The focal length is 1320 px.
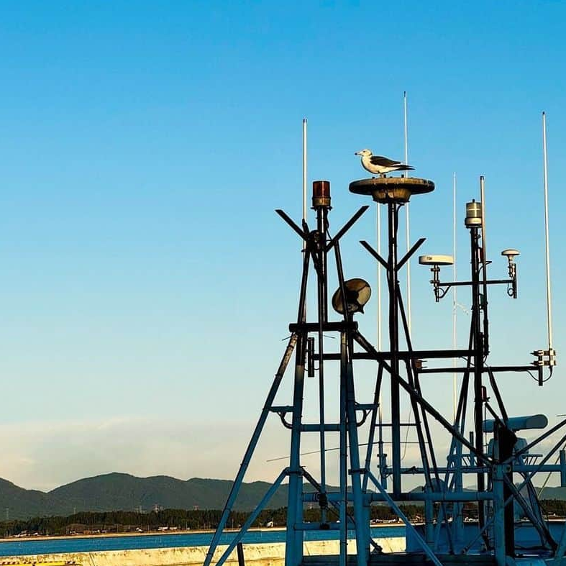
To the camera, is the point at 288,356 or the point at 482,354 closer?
the point at 288,356

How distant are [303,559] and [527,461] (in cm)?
1156

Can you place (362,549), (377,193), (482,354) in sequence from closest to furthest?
(362,549), (377,193), (482,354)

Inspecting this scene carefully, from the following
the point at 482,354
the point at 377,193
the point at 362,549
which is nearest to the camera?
the point at 362,549

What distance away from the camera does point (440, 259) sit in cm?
3063

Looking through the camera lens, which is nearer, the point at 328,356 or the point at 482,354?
the point at 328,356

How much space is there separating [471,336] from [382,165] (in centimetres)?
754

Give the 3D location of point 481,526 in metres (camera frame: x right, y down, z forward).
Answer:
(4.37, 5.35, 28.99)

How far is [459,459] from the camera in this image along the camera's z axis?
2525cm

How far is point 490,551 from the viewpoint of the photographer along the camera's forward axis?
86.4 ft

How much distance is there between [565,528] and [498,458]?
1702mm

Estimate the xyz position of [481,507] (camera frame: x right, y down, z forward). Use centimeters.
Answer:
(432, 489, 2869)

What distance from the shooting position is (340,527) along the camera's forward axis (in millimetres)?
19908

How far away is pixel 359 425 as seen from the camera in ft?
69.4

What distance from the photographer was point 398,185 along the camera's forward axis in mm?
23819

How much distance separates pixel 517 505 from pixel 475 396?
3698 mm

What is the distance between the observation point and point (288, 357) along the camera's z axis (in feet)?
70.3

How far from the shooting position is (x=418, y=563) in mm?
21687

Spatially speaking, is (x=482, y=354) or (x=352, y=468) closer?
(x=352, y=468)

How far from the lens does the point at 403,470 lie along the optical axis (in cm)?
2512

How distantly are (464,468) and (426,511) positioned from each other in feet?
12.5

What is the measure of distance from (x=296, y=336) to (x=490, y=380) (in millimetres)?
9590

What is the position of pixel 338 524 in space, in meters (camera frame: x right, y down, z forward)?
(0.87, 3.79, 20.71)
